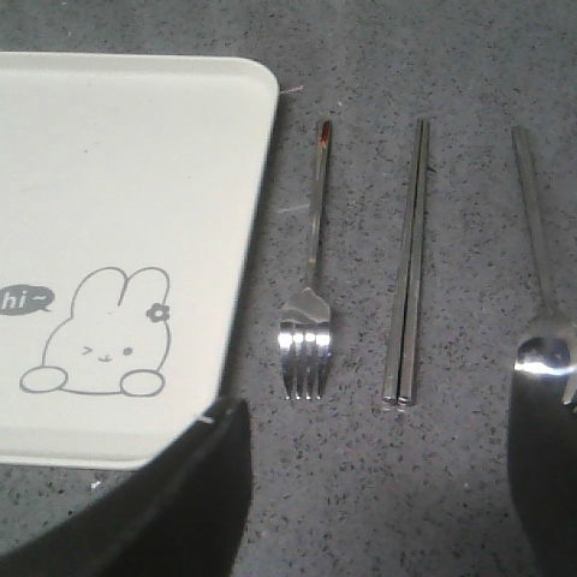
(1) Given that the shiny metal handle at column 521, row 137 won't move, must the fork at column 304, row 325 go left or right to reach it? Format: JSON
Solution: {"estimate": "right"}
(2) which vertical way in the frame should the gripper move to stay clear of the shiny metal handle at column 521, row 137? Format: JSON
Solution: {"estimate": "down"}
(3) Horizontally in the image, which side of the spoon at column 555, row 355 is the gripper on? Format: JSON
Solution: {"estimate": "left"}
(4) In this photo, which way must the shiny metal handle at column 521, row 137 travel vertically to reach the fork at column 304, row 325: up or down? Format: JSON
Solution: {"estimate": "down"}
(5) Which direction on screen, down or up, brings the shiny metal handle at column 521, row 137 to the spoon at column 555, row 355? Format: JSON
Solution: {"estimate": "down"}
